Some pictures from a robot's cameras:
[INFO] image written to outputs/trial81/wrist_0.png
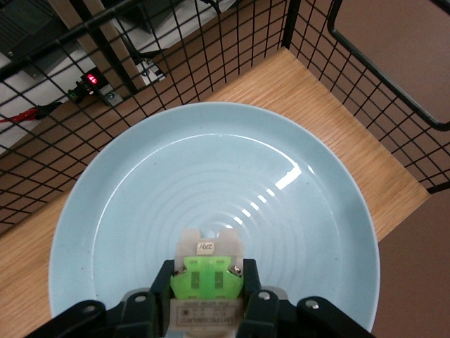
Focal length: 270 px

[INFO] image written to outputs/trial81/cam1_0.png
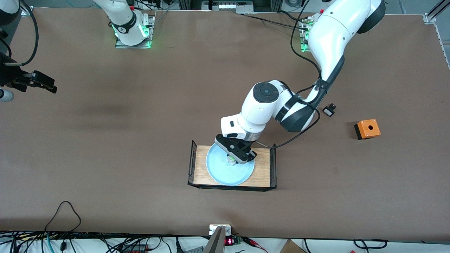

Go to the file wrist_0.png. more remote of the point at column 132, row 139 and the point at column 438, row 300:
the point at column 438, row 300
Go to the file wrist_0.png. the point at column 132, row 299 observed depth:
11.6 cm
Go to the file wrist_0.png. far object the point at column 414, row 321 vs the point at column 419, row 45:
the point at column 419, row 45
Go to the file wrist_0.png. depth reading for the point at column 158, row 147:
18.7 cm
